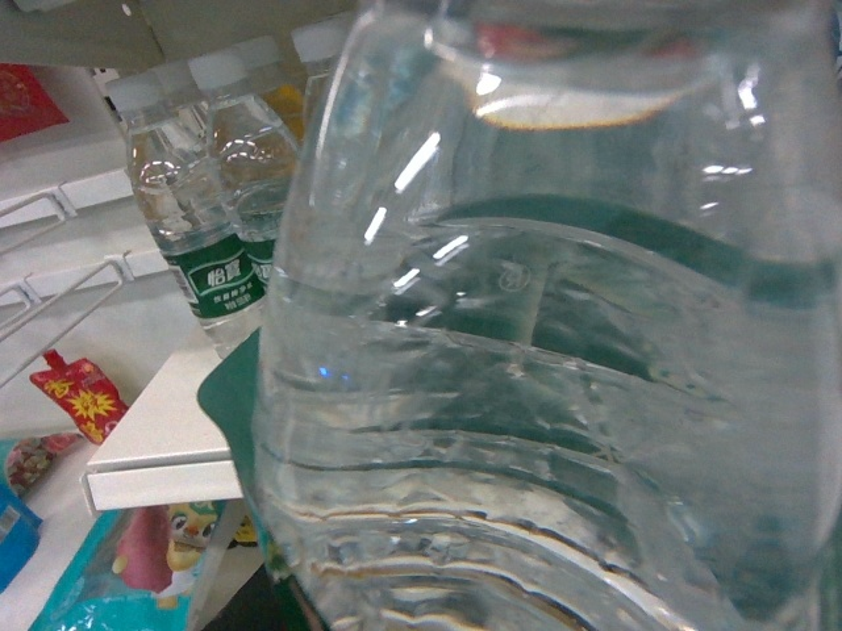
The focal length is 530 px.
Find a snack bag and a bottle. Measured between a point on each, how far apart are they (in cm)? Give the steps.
Snack bag: pixel (76, 387), depth: about 75.7 cm
Bottle: pixel (176, 187), depth: about 34.7 cm
Offset across the image: about 38.8 cm
Depth offset = 75.7 - 34.7 = 41.0 cm
Distance = sqrt(offset across the image^2 + depth offset^2) = sqrt(38.8^2 + 41.0^2) = 56.4 cm
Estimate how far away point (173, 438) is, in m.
0.39
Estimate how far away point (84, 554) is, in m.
0.61
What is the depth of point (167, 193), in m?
0.35
